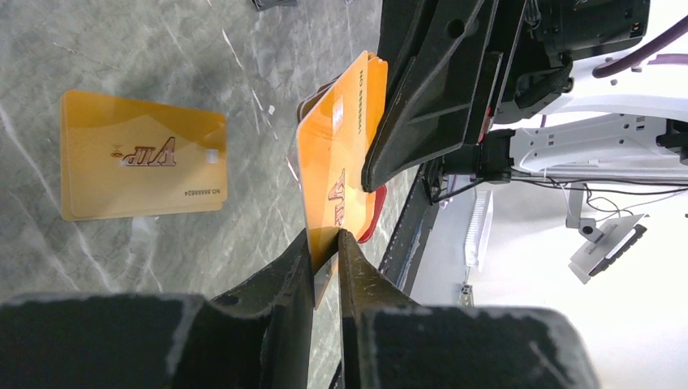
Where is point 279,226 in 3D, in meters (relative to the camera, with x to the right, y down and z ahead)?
(-0.049, 0.023, 0.272)

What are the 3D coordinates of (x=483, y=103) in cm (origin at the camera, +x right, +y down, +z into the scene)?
(7.6, -5.0, 18.8)

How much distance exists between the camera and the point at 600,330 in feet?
5.504

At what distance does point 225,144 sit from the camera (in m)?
0.219

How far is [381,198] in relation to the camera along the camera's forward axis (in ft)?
1.284

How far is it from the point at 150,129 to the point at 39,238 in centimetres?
6.8

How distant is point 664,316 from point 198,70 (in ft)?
6.493

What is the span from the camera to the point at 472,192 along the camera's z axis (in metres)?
1.027

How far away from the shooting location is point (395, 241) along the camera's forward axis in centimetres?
49.1

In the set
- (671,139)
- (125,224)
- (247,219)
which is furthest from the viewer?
(671,139)

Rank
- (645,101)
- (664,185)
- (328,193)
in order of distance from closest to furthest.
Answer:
(328,193), (645,101), (664,185)

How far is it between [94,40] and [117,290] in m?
0.115

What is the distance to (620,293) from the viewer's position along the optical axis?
4.704 ft

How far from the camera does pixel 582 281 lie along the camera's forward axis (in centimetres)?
78.1

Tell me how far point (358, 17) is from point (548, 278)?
5.087ft

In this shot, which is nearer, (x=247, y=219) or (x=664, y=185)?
(x=247, y=219)

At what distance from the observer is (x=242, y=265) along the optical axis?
239 millimetres

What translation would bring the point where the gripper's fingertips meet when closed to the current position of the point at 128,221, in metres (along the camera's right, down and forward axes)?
(-0.099, -0.005, 0.021)

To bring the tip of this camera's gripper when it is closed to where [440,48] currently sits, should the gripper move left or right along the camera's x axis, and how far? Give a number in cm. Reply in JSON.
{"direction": "right", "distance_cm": 5.0}

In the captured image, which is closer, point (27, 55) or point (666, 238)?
point (27, 55)

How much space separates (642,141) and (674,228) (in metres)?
1.043

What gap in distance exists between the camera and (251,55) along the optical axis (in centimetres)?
23.6

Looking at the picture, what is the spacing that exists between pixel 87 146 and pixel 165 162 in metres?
0.037

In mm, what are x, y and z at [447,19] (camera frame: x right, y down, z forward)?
(47, -79, 156)

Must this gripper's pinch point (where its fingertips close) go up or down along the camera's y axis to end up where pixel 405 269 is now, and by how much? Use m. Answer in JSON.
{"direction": "down", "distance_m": 0.090}

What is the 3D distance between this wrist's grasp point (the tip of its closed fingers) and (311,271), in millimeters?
35

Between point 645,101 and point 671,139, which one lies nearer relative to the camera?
point 645,101
